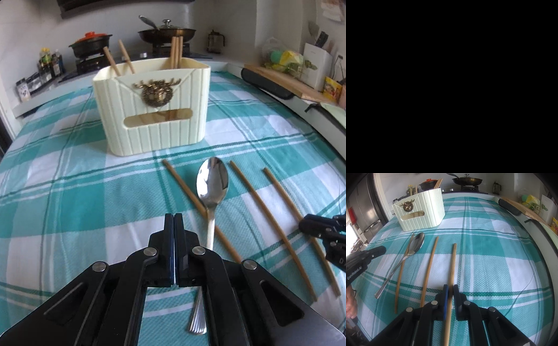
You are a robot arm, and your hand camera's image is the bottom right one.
Seen from the camera, the spoon at pixel 417,243 lies at a depth of 0.18 m.
From the lens, pixel 467,312 is about 0.07 m away.
Of pixel 497,221 and pixel 397,209, the one farther from the camera is pixel 497,221.
The spoon at pixel 417,243 and pixel 432,216 sit about 0.10 m from each other.
Of pixel 456,285 and pixel 420,254, the one nearer the lens is pixel 456,285.
The camera is separated from pixel 413,210 by 0.19 m.
In this image, the depth of pixel 432,216 is roughly 0.21 m.
